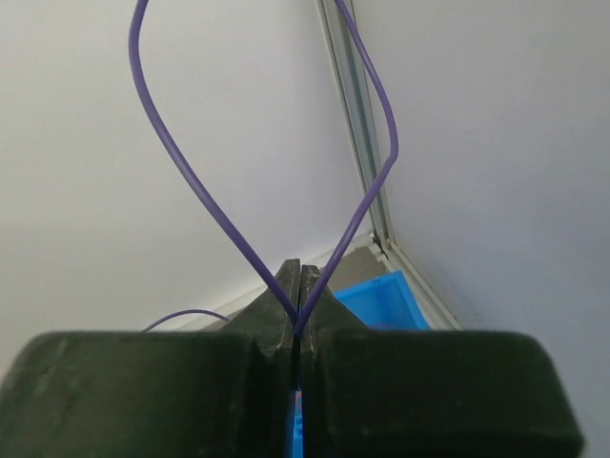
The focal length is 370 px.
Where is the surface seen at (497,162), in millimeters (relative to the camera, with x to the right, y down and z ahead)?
(159, -55, 310)

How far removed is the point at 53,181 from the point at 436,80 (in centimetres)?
45.3

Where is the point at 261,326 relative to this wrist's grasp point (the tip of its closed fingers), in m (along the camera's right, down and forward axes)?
(-0.007, 0.004, -0.065)

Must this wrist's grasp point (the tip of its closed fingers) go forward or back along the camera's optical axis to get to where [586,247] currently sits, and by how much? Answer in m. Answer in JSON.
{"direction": "forward", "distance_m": 0.109}

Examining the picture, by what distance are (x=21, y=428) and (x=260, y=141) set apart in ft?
1.688

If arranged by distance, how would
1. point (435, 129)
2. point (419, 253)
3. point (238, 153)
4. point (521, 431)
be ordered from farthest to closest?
point (419, 253)
point (238, 153)
point (435, 129)
point (521, 431)

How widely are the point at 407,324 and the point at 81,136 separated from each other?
48.4 centimetres

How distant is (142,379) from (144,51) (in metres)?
0.458

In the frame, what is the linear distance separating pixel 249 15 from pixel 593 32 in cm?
34.5

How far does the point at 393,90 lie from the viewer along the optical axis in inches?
16.83

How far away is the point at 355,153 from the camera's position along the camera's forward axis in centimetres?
58.3

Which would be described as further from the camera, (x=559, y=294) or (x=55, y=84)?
(x=55, y=84)

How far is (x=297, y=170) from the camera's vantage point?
57.6cm

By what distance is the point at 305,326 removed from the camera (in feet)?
0.280

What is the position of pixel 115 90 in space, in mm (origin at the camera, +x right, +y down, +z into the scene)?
(-216, -157, 420)

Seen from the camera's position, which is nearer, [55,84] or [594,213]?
[594,213]

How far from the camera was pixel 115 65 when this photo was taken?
1.330 ft

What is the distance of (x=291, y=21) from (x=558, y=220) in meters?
0.357

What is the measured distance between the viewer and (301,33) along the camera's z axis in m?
0.454

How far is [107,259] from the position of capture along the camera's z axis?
552mm

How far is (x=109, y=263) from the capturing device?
0.559 metres

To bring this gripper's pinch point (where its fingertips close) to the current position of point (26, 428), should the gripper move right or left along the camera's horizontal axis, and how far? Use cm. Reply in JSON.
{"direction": "left", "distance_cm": 2.0}

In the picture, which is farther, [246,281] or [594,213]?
[246,281]

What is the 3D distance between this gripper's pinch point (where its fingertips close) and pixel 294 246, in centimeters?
53.0

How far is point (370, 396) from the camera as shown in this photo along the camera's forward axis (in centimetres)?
3.1

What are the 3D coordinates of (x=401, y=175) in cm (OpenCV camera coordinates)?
(13.4, -7.5, 52.6)

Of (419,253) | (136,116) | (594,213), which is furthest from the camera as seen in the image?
(419,253)
